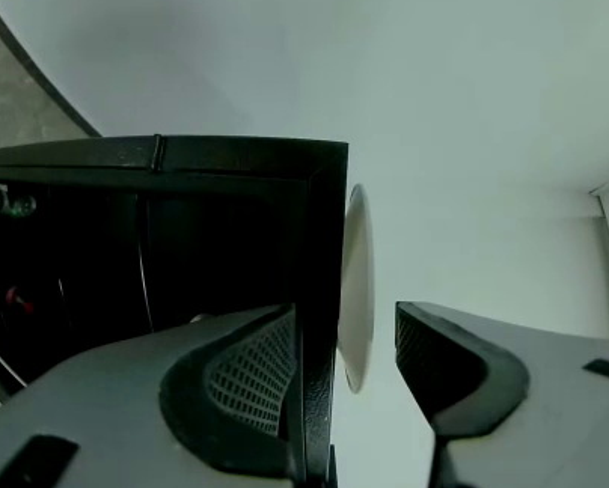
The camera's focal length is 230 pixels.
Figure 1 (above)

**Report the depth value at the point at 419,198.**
84.5 cm.

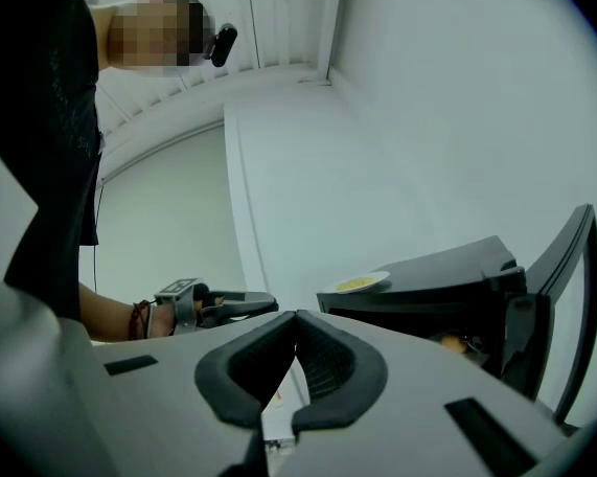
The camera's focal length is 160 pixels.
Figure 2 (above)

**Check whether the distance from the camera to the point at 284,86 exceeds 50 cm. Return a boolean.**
True

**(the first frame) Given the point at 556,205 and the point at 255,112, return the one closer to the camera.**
The point at 255,112.

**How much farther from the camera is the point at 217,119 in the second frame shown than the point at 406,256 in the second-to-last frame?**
34.9 cm.

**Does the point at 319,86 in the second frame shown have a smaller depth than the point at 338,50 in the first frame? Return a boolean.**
False

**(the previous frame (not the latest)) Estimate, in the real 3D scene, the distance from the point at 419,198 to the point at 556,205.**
87.0 cm.

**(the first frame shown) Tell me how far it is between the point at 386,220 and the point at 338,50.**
63.0 cm.

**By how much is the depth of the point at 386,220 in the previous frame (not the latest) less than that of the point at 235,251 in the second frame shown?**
13.1 cm.

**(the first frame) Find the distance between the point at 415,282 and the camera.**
80.9 cm.

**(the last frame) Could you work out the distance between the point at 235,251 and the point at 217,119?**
126.2 cm.

